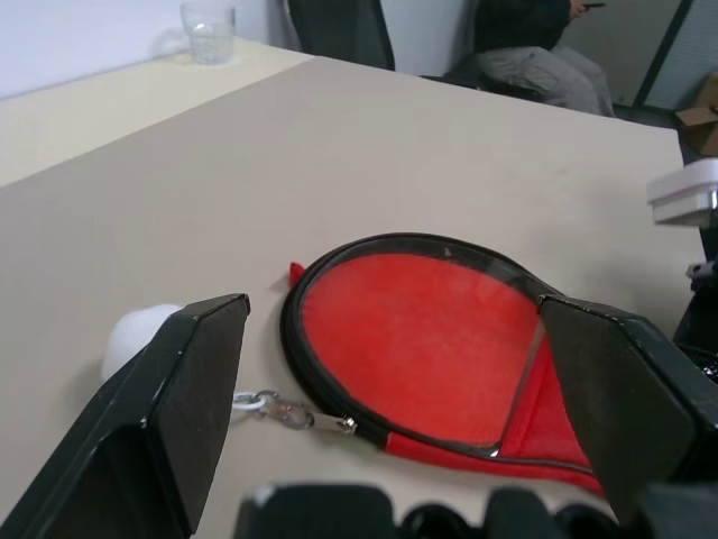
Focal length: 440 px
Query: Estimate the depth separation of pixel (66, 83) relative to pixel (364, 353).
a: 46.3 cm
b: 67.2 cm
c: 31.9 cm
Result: c
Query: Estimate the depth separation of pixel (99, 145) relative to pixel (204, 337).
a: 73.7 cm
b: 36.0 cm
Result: b
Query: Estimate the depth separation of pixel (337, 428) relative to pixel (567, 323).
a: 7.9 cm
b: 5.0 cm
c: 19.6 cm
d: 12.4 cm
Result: d
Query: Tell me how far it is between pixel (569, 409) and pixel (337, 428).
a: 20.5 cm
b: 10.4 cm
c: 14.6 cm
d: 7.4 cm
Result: c
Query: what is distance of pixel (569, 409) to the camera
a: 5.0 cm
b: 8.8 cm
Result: b
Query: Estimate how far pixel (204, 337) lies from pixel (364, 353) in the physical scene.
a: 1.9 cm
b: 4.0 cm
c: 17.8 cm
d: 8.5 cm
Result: c
